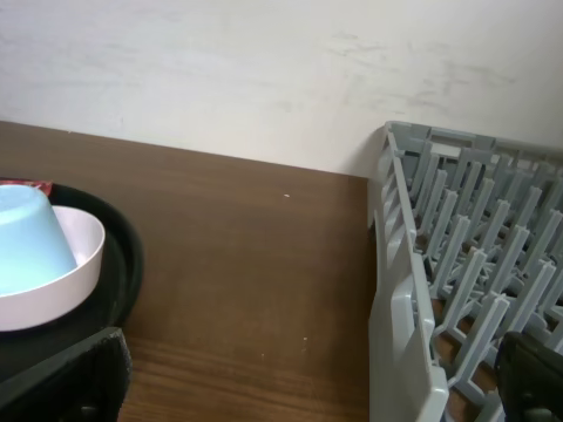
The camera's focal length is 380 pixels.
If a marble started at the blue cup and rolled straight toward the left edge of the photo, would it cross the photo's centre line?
no
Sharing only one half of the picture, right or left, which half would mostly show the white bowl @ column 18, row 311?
left
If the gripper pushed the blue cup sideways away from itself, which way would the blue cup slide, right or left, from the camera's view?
left
